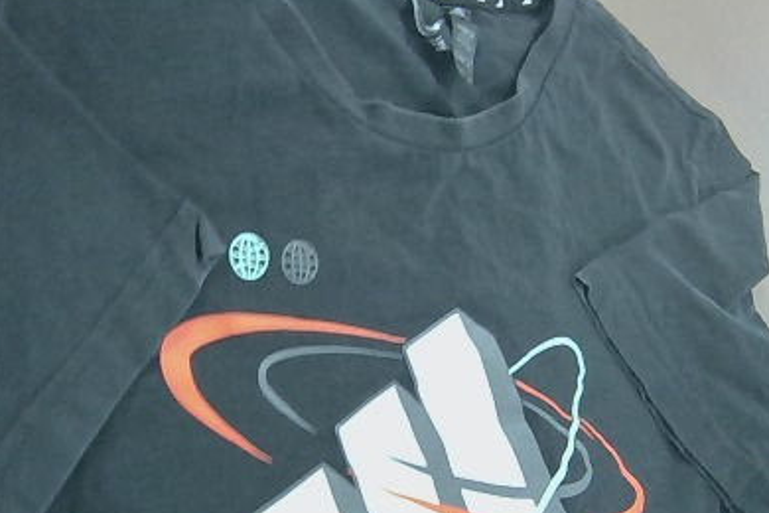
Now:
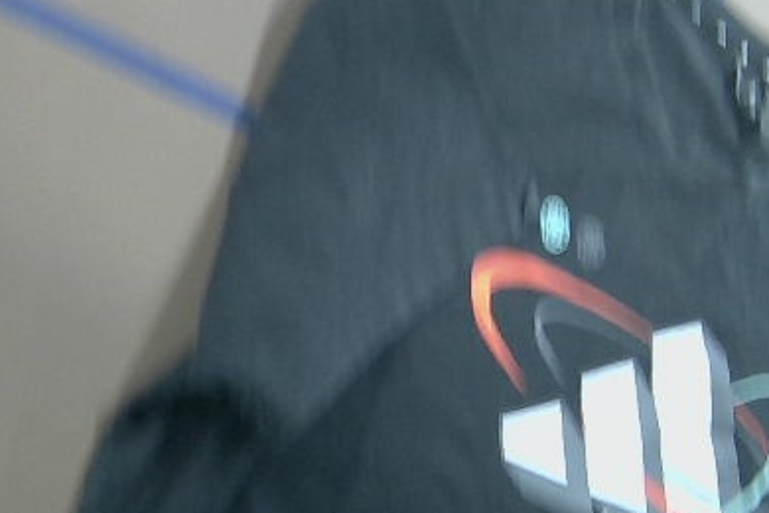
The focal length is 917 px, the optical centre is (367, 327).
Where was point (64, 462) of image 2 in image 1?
out of view
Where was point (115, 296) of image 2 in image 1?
out of view
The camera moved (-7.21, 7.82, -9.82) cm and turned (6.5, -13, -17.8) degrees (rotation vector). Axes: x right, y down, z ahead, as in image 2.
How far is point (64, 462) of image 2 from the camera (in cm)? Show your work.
Same point in image 1: out of view, so can't triangulate
Estimated depth ≈ 34.2 cm
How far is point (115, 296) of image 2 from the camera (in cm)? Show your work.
Same point in image 1: out of view, so can't triangulate
Estimated depth ≈ 35.8 cm
